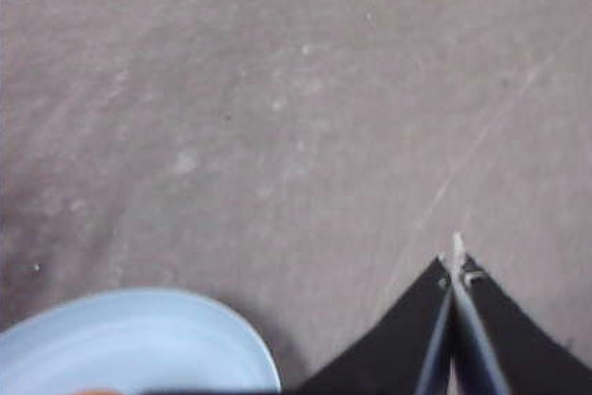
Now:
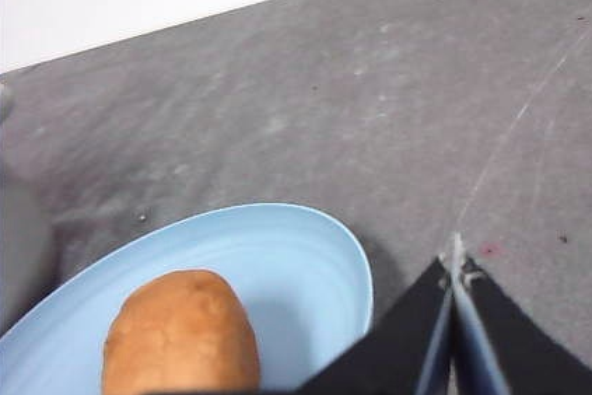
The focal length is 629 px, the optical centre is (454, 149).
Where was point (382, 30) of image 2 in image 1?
[304, 51]
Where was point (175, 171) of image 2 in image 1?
[72, 207]
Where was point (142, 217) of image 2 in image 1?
[36, 268]
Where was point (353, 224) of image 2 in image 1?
[263, 313]
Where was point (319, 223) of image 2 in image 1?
[233, 323]
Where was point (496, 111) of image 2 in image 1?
[415, 188]
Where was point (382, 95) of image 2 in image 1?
[301, 144]
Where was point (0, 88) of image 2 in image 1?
out of view
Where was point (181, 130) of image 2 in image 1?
[77, 149]
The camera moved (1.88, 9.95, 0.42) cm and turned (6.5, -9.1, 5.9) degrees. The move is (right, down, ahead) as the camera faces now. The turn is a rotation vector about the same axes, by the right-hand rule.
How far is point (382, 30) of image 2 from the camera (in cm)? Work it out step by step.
Same point in image 1: (304, 51)
Lens distortion: small
Without the rotation = (304, 51) rotated by (-6.5, 9.1, -5.9) degrees = (402, 135)
Disparity in y = 135 - 30 = 105 px
Pixels from centre = 135 - 149 = -14 px
Depth = (focal length * move down - pixels from centre * move ahead) / disparity = (629 * 9.95 - (-14) * 0.42) / 105 = (6258.55 - (-5.88)) / 105 = 6264.43 / 105 = 59.7 cm
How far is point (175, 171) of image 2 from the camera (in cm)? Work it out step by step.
Same point in image 1: (72, 207)
Lens distortion: small
Without the rotation = (72, 207) rotated by (-6.5, 9.1, -5.9) degrees = (203, 305)
Disparity in y = 305 - 171 = 134 px
Pixels from centre = 305 - 149 = 156 px
Depth = (focal length * move down - pixels from centre * move ahead) / disparity = (629 * 9.95 - 156 * 0.42) / 134 = (6258.55 - 65.52) / 134 = 6193.03 / 134 = 46.2 cm
